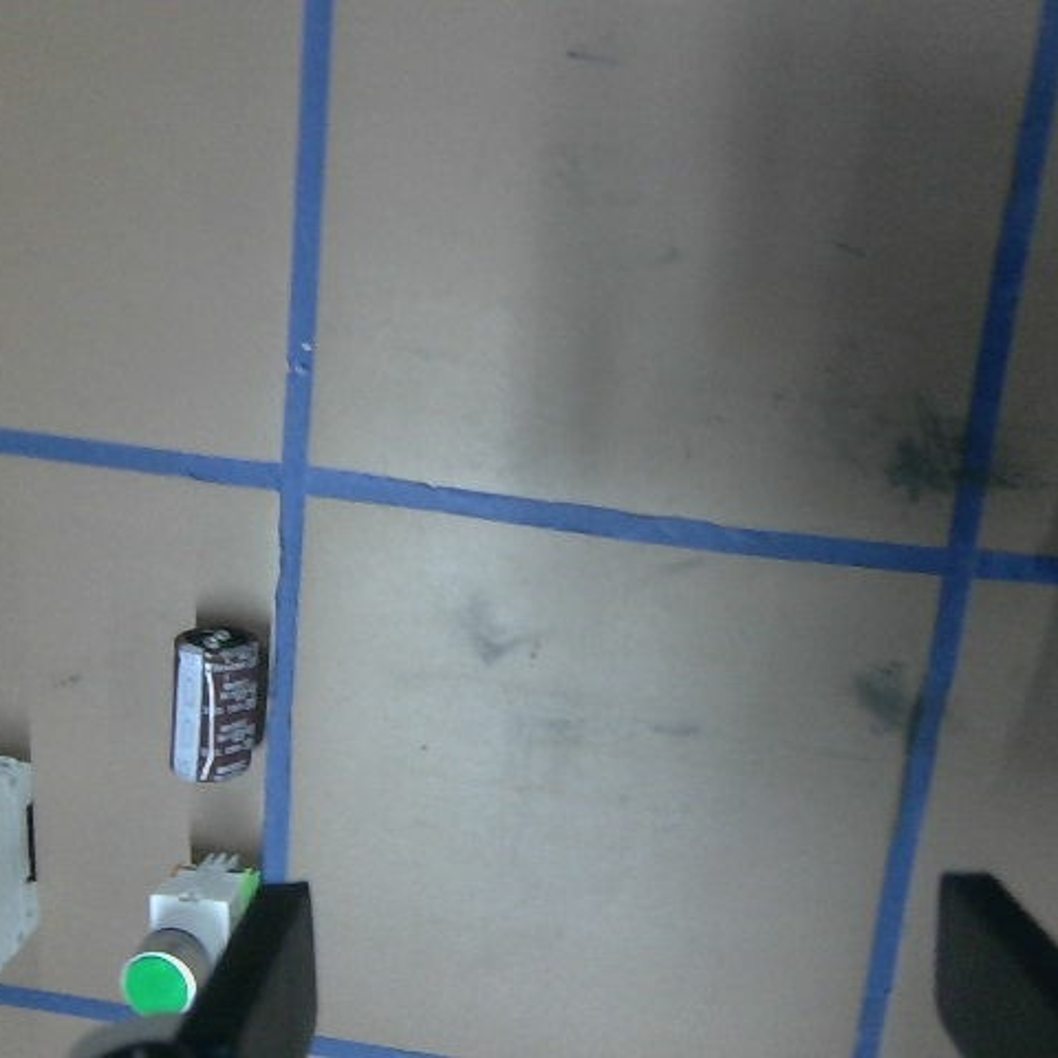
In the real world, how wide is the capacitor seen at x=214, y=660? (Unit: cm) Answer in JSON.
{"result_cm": 3.3}

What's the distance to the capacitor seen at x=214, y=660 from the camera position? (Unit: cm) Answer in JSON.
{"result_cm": 37.1}

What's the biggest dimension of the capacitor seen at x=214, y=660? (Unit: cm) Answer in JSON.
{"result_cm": 5.7}

